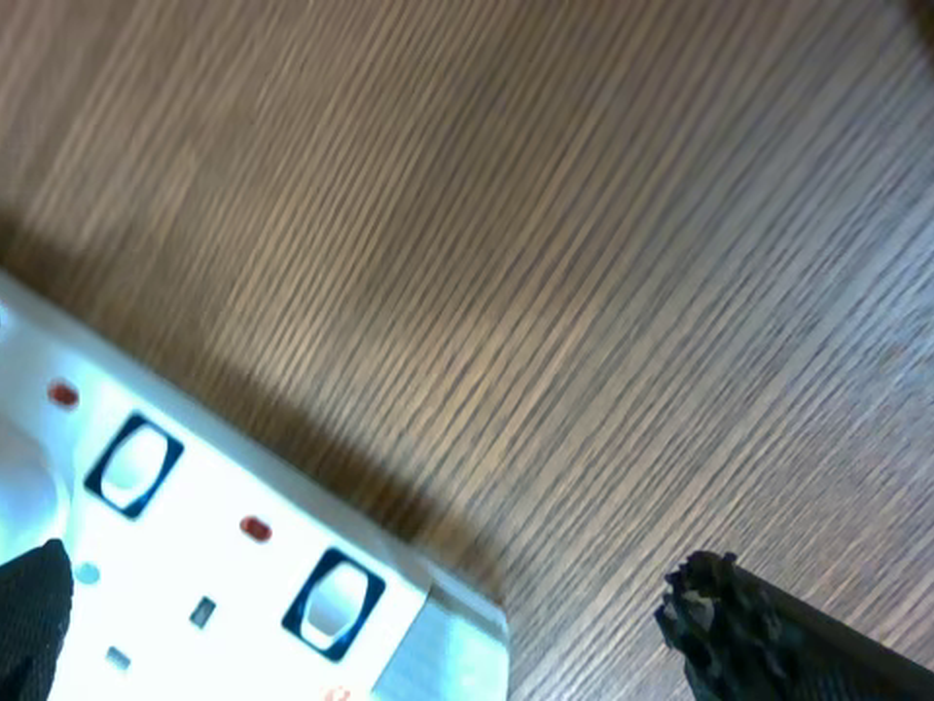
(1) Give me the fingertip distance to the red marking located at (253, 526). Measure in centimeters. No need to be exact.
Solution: 5
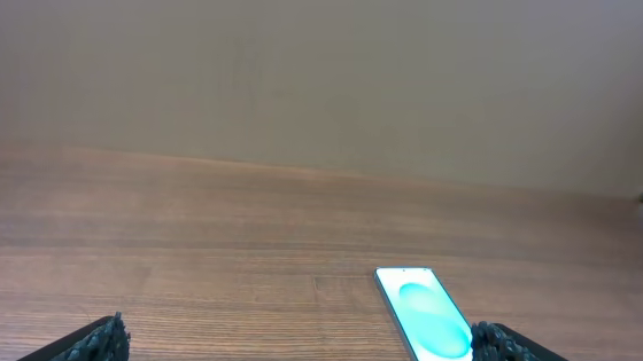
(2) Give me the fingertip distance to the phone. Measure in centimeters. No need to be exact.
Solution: 29
